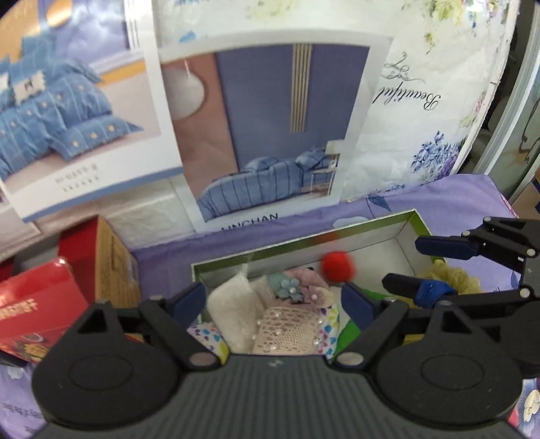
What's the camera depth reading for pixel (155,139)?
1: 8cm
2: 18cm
2

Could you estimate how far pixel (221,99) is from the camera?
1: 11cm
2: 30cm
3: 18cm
3

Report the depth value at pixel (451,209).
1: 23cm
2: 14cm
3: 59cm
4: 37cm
4

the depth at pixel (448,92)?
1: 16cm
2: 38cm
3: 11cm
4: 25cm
4

